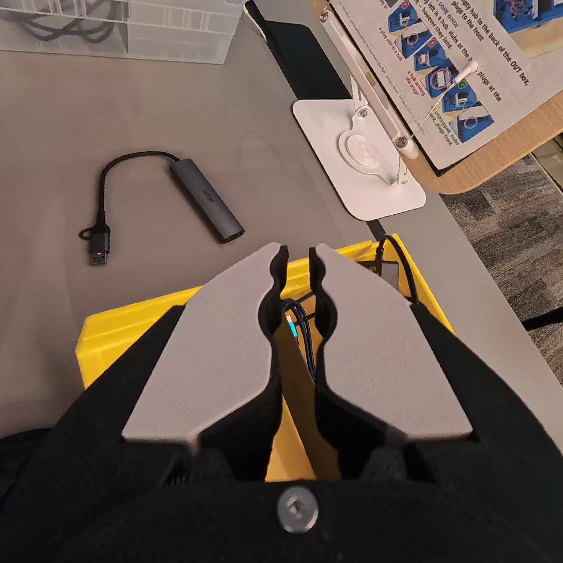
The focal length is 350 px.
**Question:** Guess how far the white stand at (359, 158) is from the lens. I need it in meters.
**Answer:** 0.52

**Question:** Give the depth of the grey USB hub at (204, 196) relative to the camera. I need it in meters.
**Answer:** 0.39

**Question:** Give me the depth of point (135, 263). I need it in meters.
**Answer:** 0.36

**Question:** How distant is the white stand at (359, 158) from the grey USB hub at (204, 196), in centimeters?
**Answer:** 26

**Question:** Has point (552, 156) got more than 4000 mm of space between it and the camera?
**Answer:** No.

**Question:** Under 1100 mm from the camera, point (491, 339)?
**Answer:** Yes.

